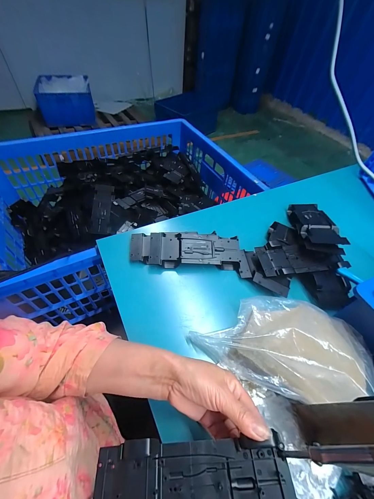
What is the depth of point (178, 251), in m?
0.447
